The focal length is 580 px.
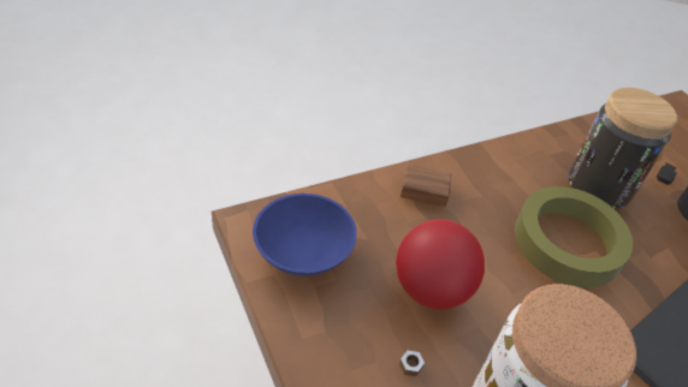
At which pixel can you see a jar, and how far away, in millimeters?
[549, 377], 322 millimeters

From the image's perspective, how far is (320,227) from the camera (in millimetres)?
537

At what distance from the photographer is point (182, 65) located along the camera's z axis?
2.167 meters

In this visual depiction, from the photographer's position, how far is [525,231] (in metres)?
0.534

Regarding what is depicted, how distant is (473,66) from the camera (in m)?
2.360

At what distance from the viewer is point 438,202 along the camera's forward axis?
0.573 meters

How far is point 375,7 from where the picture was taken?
103.36 inches

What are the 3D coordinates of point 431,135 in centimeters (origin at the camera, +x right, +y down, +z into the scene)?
(30.9, -20.6, 202.1)

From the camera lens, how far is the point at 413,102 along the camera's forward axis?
2145mm

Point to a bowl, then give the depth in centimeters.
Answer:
(304, 233), 53.2 centimeters

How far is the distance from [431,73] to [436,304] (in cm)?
193.8

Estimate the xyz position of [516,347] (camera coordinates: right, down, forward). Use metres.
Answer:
(0.102, 0.091, 0.342)

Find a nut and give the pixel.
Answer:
(415,358)

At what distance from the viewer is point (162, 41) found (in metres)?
2.264
